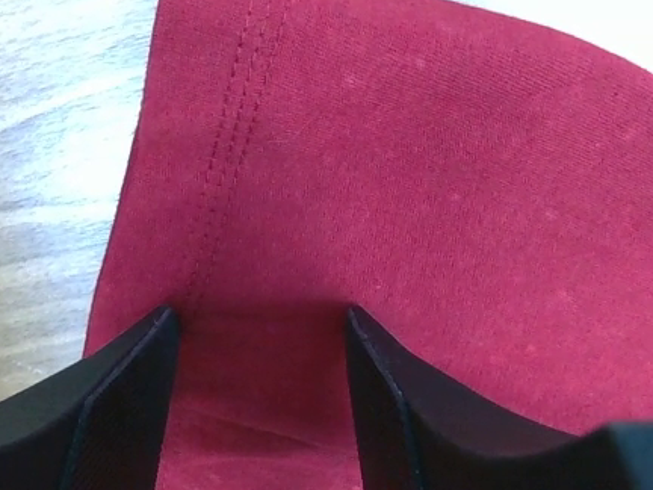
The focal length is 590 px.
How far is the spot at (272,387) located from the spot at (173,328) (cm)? Approximately 3.0 cm
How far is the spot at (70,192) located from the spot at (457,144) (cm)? Approximately 9.4 cm
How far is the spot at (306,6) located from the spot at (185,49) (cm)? Approximately 2.8 cm
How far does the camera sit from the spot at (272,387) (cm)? Approximately 15.0 cm
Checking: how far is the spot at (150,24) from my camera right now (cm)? Approximately 13.4 cm
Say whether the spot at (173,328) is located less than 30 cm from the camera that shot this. Yes
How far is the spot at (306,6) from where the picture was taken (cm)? Approximately 12.7 cm
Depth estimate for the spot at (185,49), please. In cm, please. Approximately 12.9 cm
